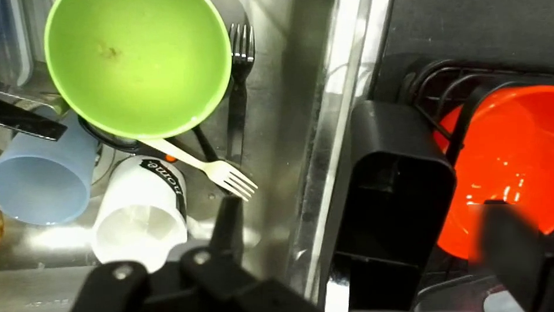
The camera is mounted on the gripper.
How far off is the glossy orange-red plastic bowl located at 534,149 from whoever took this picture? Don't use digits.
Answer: Thirty-five centimetres
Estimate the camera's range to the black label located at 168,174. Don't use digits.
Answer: Forty-six centimetres
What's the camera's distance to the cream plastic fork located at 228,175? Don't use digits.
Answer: Fifty-one centimetres
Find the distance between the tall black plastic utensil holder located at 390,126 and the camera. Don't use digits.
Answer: Twenty-six centimetres
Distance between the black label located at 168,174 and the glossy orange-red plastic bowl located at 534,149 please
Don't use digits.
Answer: Thirty-four centimetres
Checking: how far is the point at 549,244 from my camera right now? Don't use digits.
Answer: Twelve centimetres
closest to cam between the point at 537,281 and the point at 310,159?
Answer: The point at 537,281
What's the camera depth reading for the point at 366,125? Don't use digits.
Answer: Twenty-seven centimetres
